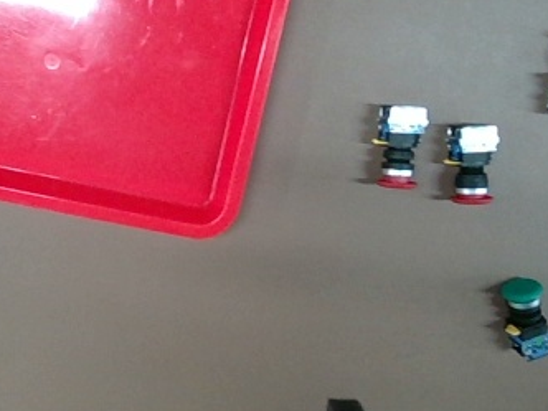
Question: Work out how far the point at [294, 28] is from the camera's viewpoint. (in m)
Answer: 0.602

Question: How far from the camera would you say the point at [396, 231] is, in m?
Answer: 0.669

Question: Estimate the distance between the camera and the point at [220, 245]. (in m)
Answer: 0.634

